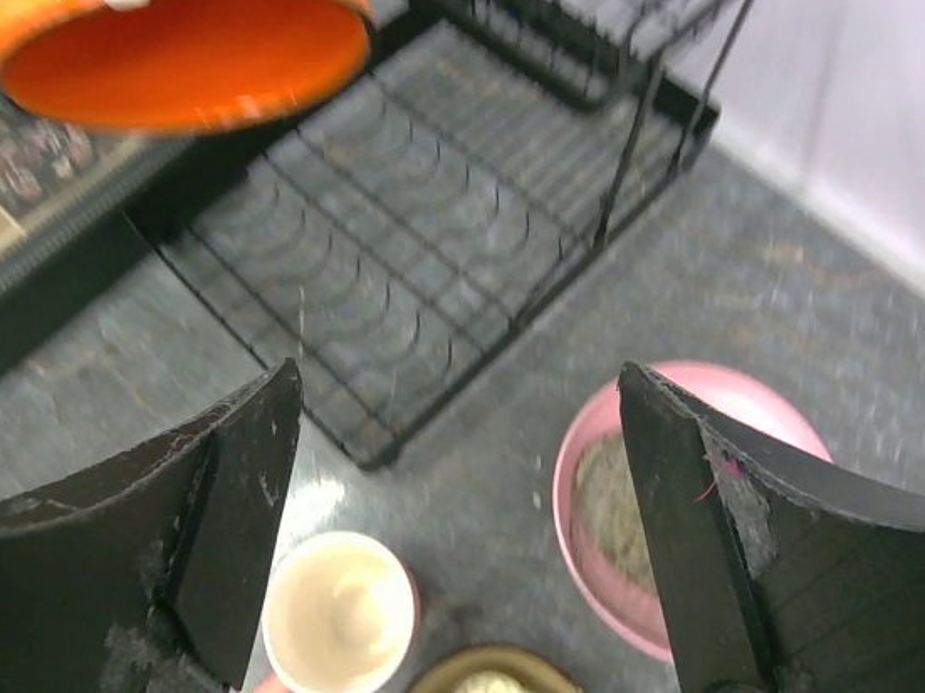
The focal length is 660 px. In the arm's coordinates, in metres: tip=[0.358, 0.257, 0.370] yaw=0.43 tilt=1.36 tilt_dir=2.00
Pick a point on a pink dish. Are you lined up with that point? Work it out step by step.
Pink dish: at (627, 608)
Where the gripper would land, going straight down: (468, 558)
Error right in the picture ≈ 0.102 m
Error up in the picture ≈ -0.034 m
Picture right, in the arm's axes = (cos(yaw), sin(yaw)) = (cos(0.43), sin(0.43)) = (0.909, 0.417)
Picture up, in the arm's axes = (-sin(yaw), cos(yaw)) = (-0.417, 0.909)
Move = error right × picture right + error up × picture up = 0.102 × (0.909, 0.417) + (-0.034) × (-0.417, 0.909) = (0.107, 0.012) m
New position = tip + move = (0.358, 0.257) + (0.107, 0.012) = (0.465, 0.269) m
Length of the move = √(0.107² + 0.012²) = 0.108 m
Lined up (within 0.02 m)? 0.108 ≥ 0.02, so no
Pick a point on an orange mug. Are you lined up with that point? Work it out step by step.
Orange mug: at (220, 9)
Where the gripper would land, going straight down: (468, 558)
Error right in the picture ≈ -0.068 m
Error up in the picture ≈ 0.107 m
Picture right, in the arm's axes = (cos(yaw), sin(yaw)) = (cos(0.43), sin(0.43)) = (0.909, 0.417)
Picture up, in the arm's axes = (-sin(yaw), cos(yaw)) = (-0.417, 0.909)
Move = error right × picture right + error up × picture up = -0.068 × (0.909, 0.417) + 0.107 × (-0.417, 0.909) = (-0.106, 0.069) m
New position = tip + move = (0.358, 0.257) + (-0.106, 0.069) = (0.252, 0.326) m
Length of the move = √((-0.106)² + 0.069²) = 0.126 m
Lined up (within 0.02 m)? 0.126 ≥ 0.02, so no
